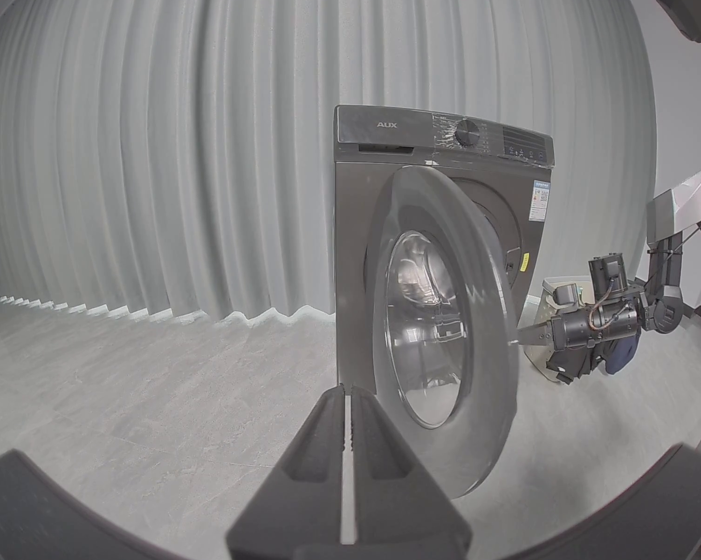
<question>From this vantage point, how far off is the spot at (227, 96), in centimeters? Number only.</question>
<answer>76.4</answer>
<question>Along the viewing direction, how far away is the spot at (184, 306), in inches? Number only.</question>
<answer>44.5</answer>
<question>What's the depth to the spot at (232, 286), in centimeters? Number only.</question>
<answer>114.2</answer>
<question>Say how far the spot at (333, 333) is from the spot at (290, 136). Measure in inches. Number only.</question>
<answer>36.0</answer>
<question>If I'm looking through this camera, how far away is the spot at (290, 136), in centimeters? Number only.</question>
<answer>92.3</answer>
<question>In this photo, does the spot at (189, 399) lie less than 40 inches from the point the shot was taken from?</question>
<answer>Yep.</answer>
